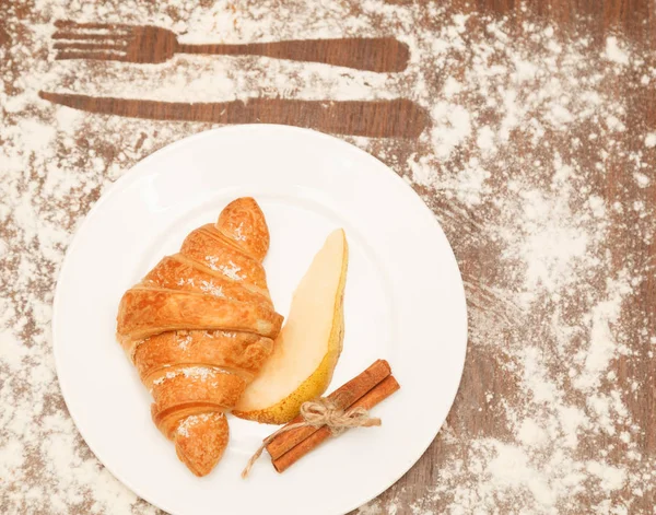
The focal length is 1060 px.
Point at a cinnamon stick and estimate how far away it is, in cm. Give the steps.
Position in the image: (326, 432)
Edges: (274, 467), (396, 381)
Size in pixels = √((396 − 274)² + (467 − 381)²) = 149 px
True size ≈ 8.0 cm
Depth = focal length × true size ÷ size in pixels = 1060 × 8.0 ÷ 149 = 56.9 cm
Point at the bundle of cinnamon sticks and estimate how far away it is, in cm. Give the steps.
Position in the image: (346, 401)
Edges: (271, 461), (390, 370)
Size in pixels = √((390 − 271)² + (461 − 370)²) = 150 px
True size ≈ 8.1 cm
Depth = focal length × true size ÷ size in pixels = 1060 × 8.1 ÷ 150 = 57.2 cm
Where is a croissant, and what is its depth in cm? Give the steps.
Position in the image: (202, 329)
Edges: (178, 456), (231, 202)
Size in pixels = √((231 − 178)² + (456 − 202)²) = 259 px
True size ≈ 13.4 cm
Depth = focal length × true size ÷ size in pixels = 1060 × 13.4 ÷ 259 = 54.8 cm
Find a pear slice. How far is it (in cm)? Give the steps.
Position in the image: (303, 342)
Edges: (268, 421), (344, 235)
Size in pixels = √((344 − 268)² + (421 − 235)²) = 201 px
True size ≈ 10.8 cm
Depth = focal length × true size ÷ size in pixels = 1060 × 10.8 ÷ 201 = 57.0 cm
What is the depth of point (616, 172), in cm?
63.0
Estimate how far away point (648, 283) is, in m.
0.622
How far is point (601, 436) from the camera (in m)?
0.609
